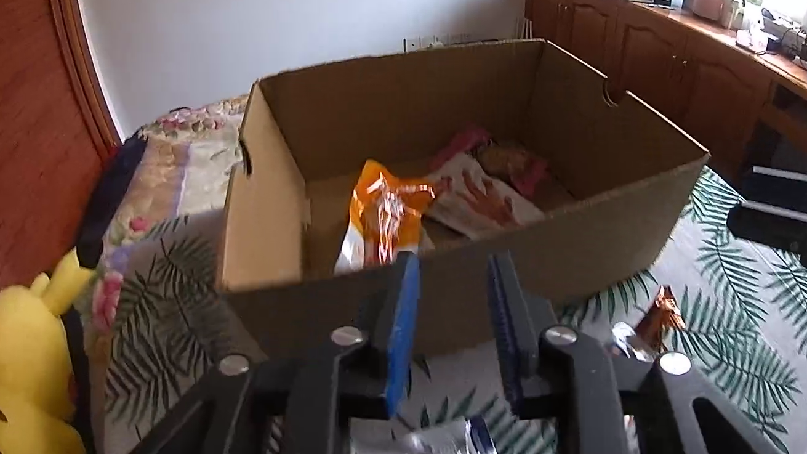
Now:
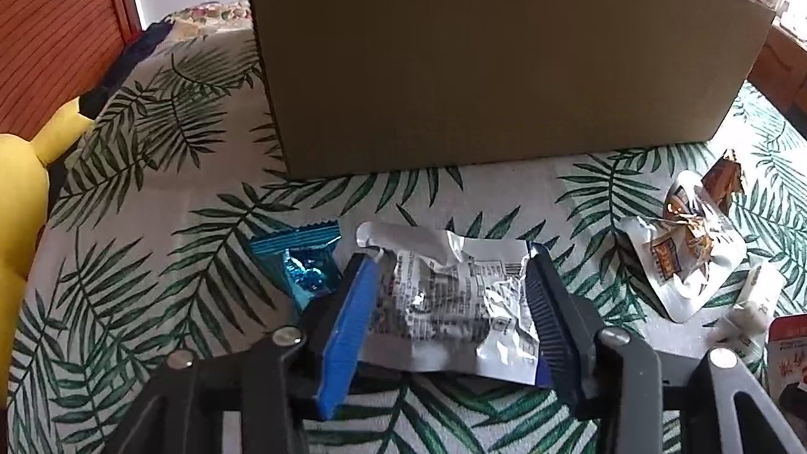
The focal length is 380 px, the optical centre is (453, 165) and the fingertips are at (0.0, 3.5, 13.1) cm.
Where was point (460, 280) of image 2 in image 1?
out of view
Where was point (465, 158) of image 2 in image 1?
[429, 354]
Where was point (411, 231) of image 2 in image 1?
[385, 443]
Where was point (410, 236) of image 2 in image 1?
[385, 449]
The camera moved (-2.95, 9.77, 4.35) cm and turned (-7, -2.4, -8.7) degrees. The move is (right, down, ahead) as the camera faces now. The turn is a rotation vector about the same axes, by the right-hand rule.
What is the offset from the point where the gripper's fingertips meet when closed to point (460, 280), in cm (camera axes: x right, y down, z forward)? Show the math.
Match in image 1: out of view, so can't triangulate
Depth by eye: about 13.4 cm
Right of the camera: about 0.2 cm
Down from the camera: about 4.2 cm
From the fingertips = (right, down, depth) - fingertips = (0.2, 4.2, 13.4) - (0.0, 3.5, 13.1) = (0.2, 0.7, 0.3) cm
Would closing now pinch that exact spot? yes
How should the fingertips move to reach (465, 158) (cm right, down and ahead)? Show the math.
Match in image 1: (429, 354)
Lens distortion: too large to triangulate
Depth by eye: about 20.2 cm
Right of the camera = (x - centre x) * depth / focal length = (465 - 453) * 20.2 / 380 = 0.6 cm
Down from the camera = (y - centre y) * depth / focal length = (158 - 165) * 20.2 / 380 = -0.4 cm
From the fingertips = (right, down, depth) - fingertips = (0.6, -0.4, 20.2) - (0.0, 3.5, 13.1) = (0.6, -3.9, 7.1) cm
Would closing now pinch that exact spot? no
